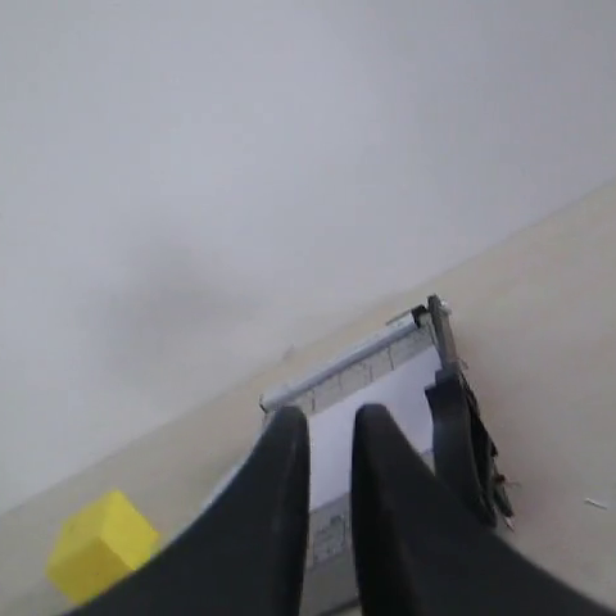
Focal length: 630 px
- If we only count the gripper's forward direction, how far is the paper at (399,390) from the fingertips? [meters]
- About 0.32 m along the axis.
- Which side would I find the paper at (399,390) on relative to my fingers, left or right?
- It's right for the paper at (399,390).
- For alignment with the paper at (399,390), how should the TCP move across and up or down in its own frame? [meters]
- It's 0.06 m right and 0.17 m down in the gripper's frame.
